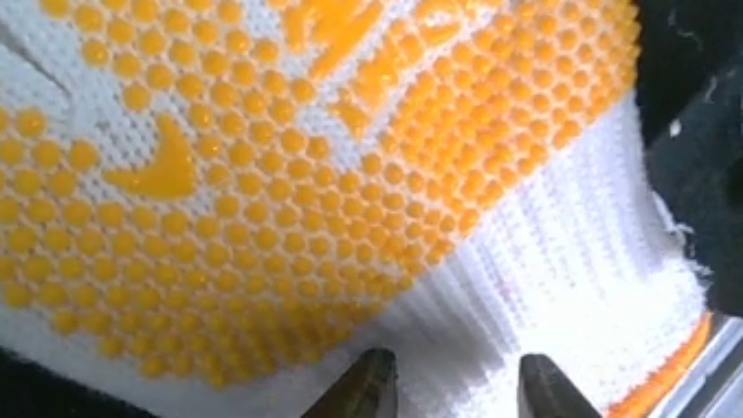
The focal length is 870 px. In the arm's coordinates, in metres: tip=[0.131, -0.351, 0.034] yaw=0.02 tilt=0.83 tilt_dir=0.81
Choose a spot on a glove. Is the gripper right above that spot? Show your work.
Glove: pixel (240, 84)
Going straight down, the gripper lands at: (440, 362)
Offset right in the picture ≈ -0.033 m
Offset up in the picture ≈ 0.051 m
Picture right, in the arm's axes = (cos(yaw), sin(yaw)) = (cos(0.02), sin(0.02)) = (1.000, 0.020)
Picture up, in the arm's axes = (-sin(yaw), cos(yaw)) = (-0.020, 1.000)
Move = offset right × picture right + offset up × picture up = -0.033 × (1.000, 0.020) + 0.051 × (-0.020, 1.000) = (-0.034, 0.050) m
New position = tip + move = (0.131, -0.351) + (-0.034, 0.050) = (0.097, -0.301) m
Length of the move = √((-0.034)² + 0.050²) = 0.060 m
Lined up (within 0.02 m)? 0.060 ≥ 0.02, so no
